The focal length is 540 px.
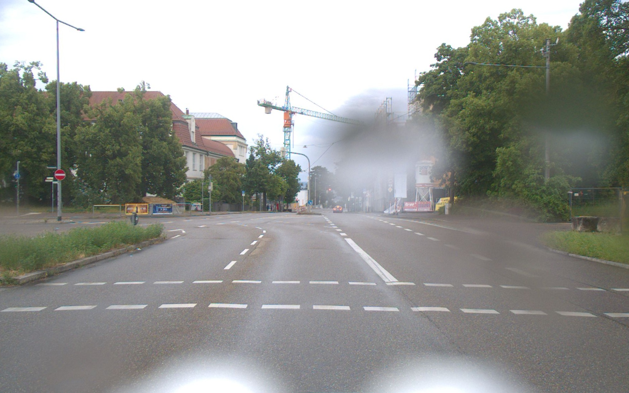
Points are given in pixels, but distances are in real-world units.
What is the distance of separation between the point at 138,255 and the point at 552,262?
10.9 metres

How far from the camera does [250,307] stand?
7480 mm

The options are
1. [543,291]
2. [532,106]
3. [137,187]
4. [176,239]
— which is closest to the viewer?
[543,291]

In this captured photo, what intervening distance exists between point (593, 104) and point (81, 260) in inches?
704

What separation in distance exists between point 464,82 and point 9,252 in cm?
3723

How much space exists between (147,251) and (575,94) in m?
32.7

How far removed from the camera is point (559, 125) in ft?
121

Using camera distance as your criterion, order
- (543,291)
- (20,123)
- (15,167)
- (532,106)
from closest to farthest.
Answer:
(543,291) → (532,106) → (20,123) → (15,167)

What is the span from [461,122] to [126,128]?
100 feet

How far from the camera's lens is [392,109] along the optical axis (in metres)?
75.4

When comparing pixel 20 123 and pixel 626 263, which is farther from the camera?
pixel 20 123

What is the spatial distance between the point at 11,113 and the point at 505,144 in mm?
42486

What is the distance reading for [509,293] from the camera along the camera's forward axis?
8954mm

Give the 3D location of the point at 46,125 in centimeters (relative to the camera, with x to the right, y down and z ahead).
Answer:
(-2453, -621, 4979)

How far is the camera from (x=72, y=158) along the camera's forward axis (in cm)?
5768

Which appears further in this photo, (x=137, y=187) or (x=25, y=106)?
(x=137, y=187)

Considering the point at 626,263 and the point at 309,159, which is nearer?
the point at 626,263

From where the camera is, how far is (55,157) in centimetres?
5345

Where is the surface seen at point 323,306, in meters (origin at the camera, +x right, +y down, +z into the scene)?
(0.12, 1.46, 7.54)

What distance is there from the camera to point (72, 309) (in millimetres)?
7454

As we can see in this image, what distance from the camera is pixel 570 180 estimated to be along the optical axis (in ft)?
133

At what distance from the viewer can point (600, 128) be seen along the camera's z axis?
21267mm

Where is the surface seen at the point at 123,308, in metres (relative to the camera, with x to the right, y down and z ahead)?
(-2.60, 1.46, 7.41)
